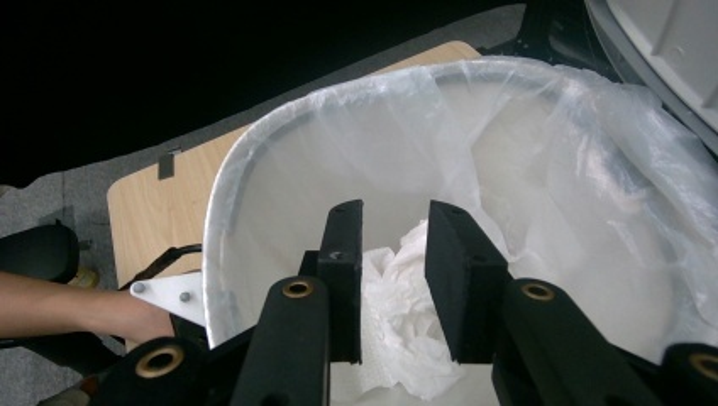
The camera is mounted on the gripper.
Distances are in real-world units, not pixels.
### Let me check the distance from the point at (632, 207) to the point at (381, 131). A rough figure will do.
They're about 13 cm apart.

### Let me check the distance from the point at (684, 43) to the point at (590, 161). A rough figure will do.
They're about 6 cm apart.

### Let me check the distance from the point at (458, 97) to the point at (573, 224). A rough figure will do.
They're about 10 cm apart.

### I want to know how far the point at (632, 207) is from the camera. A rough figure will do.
That's 17 cm.

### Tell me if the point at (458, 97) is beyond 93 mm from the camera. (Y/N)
Y

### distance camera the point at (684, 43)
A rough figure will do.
About 14 cm.

